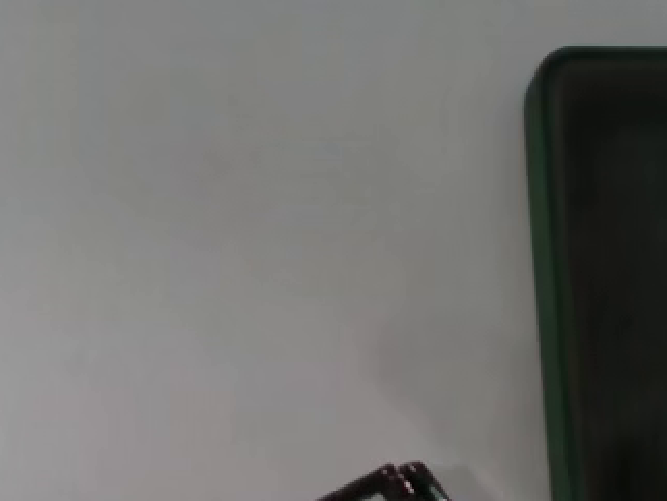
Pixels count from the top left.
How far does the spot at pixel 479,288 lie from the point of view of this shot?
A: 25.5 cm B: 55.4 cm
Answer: A: 25.5 cm
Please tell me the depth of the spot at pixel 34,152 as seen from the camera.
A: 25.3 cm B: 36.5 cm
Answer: A: 25.3 cm
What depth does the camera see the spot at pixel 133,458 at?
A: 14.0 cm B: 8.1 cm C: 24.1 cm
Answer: C: 24.1 cm
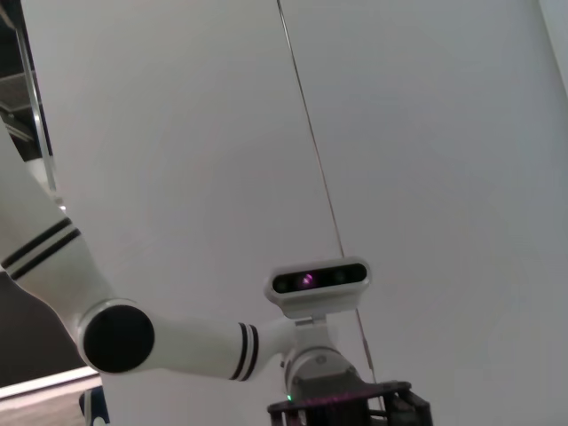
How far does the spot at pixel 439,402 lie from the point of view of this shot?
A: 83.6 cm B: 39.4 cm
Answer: A: 83.6 cm
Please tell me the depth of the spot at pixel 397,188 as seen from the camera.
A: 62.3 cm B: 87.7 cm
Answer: B: 87.7 cm
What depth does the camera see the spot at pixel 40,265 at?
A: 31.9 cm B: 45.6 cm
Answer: B: 45.6 cm
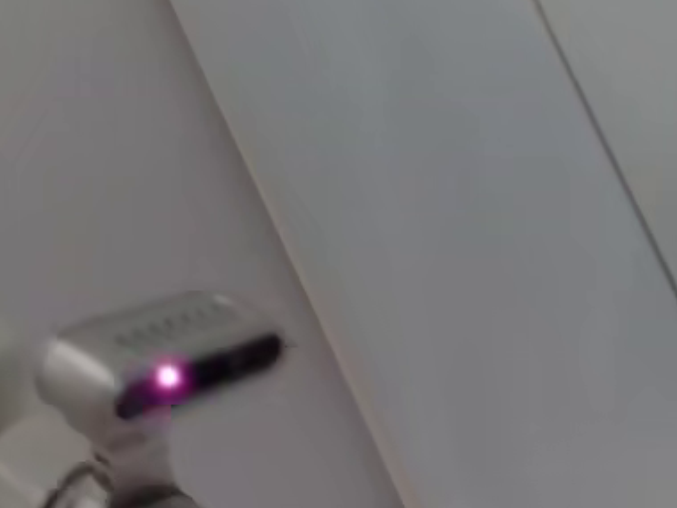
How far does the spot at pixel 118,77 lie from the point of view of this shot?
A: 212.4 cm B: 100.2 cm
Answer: B: 100.2 cm
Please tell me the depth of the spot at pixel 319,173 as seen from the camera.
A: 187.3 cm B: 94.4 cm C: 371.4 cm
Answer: B: 94.4 cm
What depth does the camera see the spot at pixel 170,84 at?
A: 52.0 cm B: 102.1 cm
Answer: B: 102.1 cm
